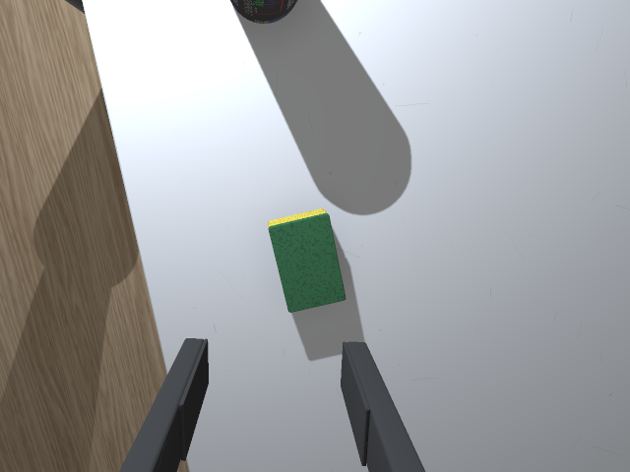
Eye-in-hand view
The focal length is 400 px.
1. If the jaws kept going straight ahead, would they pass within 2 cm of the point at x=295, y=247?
No
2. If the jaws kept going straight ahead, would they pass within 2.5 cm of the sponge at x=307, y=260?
No
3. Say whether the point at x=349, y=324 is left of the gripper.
No
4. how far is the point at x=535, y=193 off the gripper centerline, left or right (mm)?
295 mm right or so.
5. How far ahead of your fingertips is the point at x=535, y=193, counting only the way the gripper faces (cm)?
32.5 cm forward.
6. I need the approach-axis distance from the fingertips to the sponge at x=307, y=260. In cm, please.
Something like 28.1 cm.
